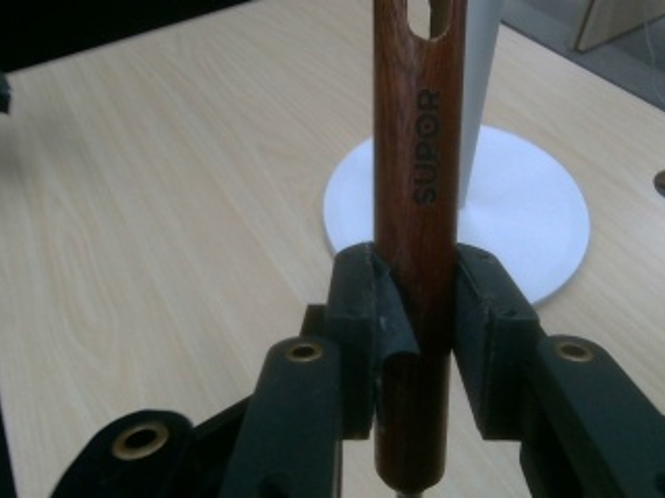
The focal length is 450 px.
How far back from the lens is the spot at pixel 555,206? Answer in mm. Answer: 341 millimetres.
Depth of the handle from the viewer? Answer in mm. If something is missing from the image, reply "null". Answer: 86 millimetres.
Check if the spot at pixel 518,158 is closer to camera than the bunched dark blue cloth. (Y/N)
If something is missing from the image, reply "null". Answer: null
